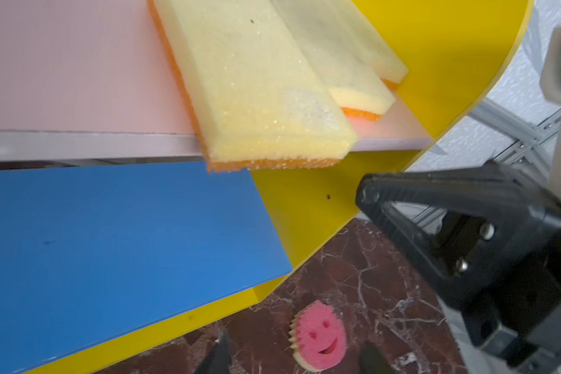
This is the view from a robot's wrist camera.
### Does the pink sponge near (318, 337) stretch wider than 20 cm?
no

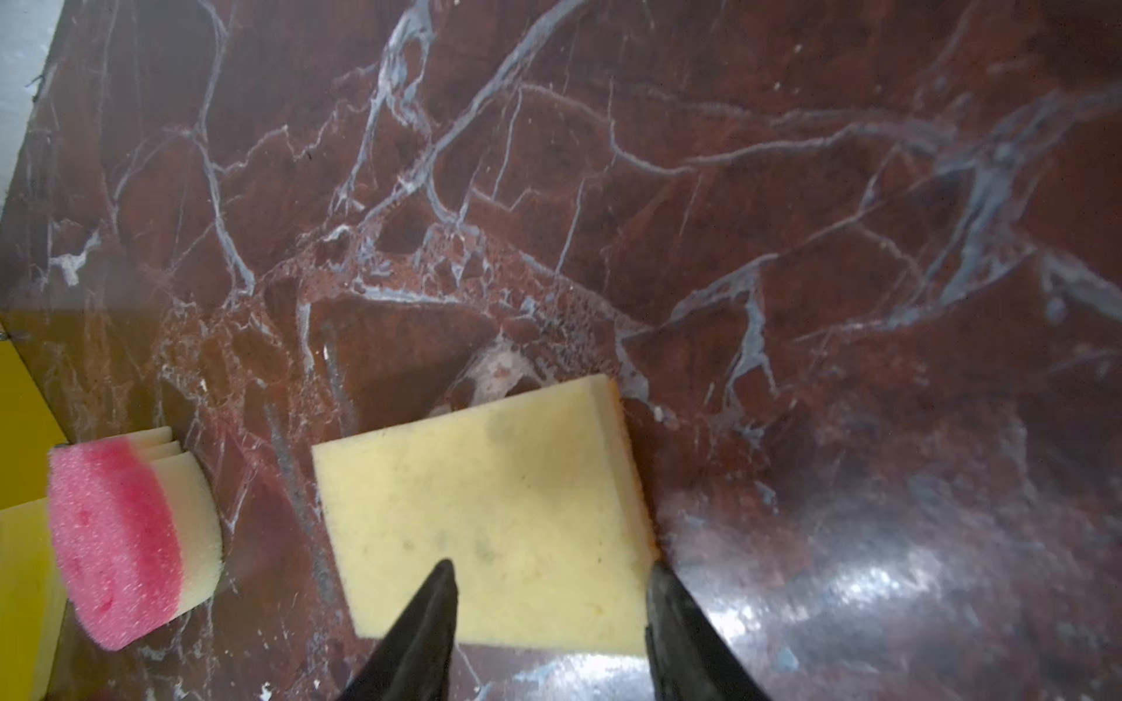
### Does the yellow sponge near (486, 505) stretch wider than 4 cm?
yes

